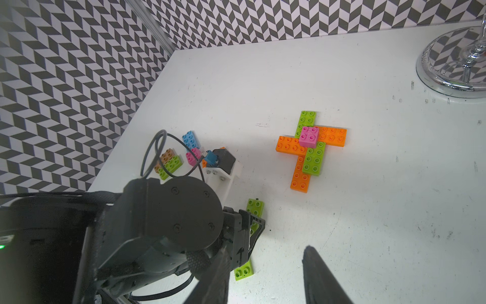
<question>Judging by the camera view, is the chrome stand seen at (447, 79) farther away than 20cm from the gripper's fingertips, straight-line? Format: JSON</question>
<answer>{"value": true}</answer>
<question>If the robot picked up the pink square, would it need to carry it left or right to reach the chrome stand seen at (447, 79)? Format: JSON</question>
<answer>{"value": "right"}</answer>
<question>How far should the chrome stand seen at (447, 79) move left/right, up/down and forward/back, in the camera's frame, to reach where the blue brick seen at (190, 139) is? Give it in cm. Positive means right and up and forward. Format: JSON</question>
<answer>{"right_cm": -47.3, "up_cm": -8.0, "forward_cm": 16.1}</answer>
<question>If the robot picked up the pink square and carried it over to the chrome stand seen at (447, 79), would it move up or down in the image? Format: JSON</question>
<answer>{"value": "up"}</answer>
